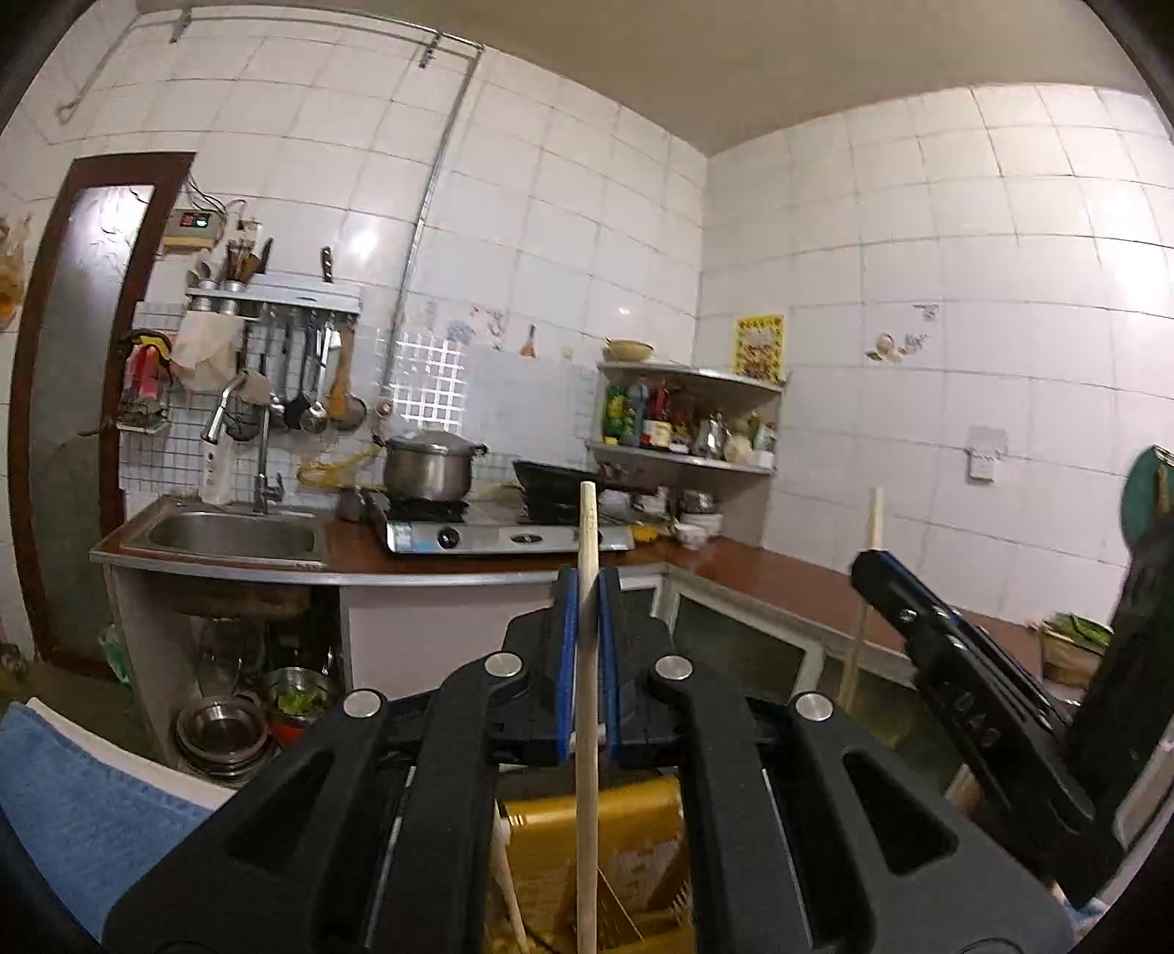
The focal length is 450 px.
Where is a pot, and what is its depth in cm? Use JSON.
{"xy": [430, 467], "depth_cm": 108.4}
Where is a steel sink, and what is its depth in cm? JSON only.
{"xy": [228, 533], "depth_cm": 84.2}
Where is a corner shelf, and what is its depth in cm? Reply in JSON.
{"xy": [690, 412], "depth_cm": 181.0}
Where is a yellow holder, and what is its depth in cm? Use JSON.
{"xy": [632, 815], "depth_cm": 19.5}
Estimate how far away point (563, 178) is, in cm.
158.6
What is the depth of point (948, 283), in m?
1.069
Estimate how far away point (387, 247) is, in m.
1.267
